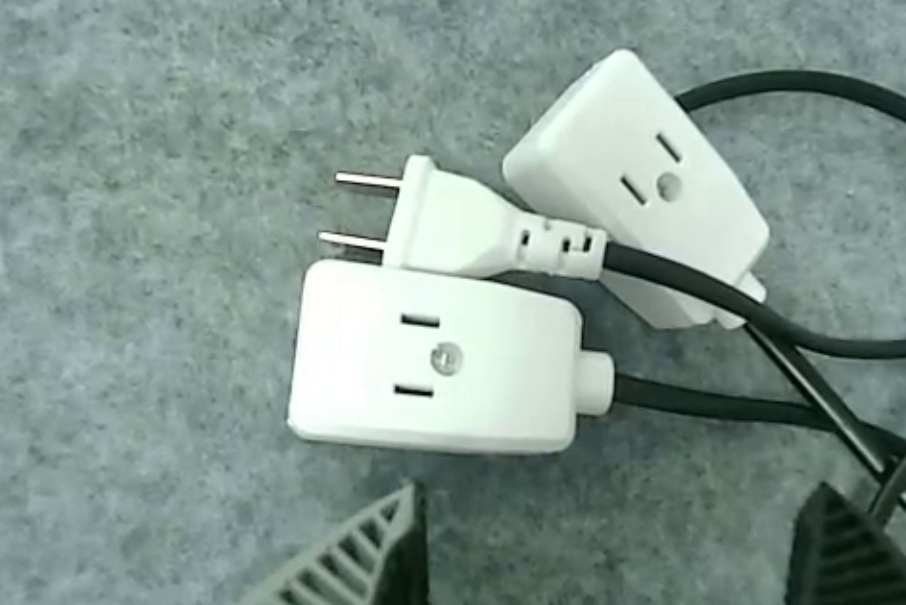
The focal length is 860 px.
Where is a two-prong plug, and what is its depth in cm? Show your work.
Pixel: (455, 227)
Endpoints: (457, 275), (472, 180)
Size in the image = sqrt((472 - 457)^2 + (275 - 180)^2) = 96 px
Real size ≈ 1.8 cm
Depth = focal length * real size / size in the image = 860 * 1.8 / 96 = 16.1 cm
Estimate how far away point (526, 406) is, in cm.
15.1
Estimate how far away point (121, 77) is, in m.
0.167
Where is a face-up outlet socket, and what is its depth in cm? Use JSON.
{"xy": [436, 362], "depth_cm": 15.1}
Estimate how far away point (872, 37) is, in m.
0.216
